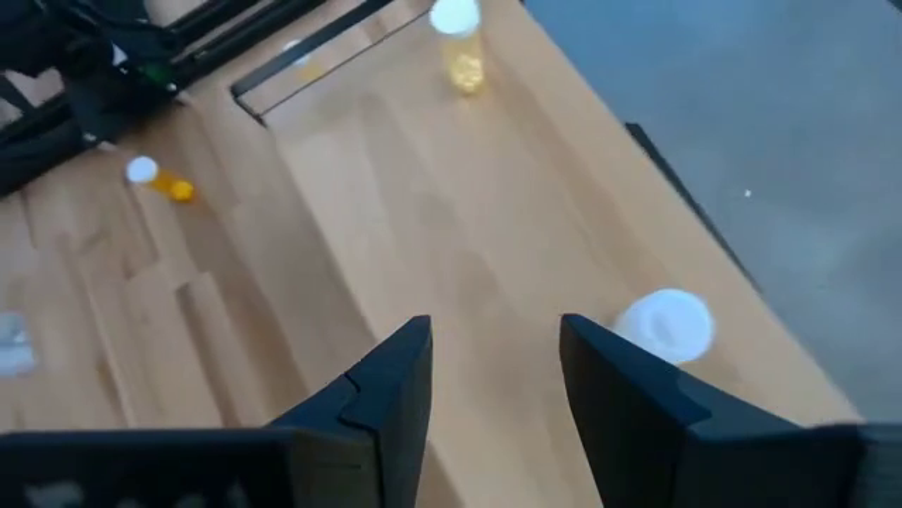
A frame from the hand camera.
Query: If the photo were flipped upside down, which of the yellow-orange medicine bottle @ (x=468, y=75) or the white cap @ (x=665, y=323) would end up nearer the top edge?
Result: the white cap
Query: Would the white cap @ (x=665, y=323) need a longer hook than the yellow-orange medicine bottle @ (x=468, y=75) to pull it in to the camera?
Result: no
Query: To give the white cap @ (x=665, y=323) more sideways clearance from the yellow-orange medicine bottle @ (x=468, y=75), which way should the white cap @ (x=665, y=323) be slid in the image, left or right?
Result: right
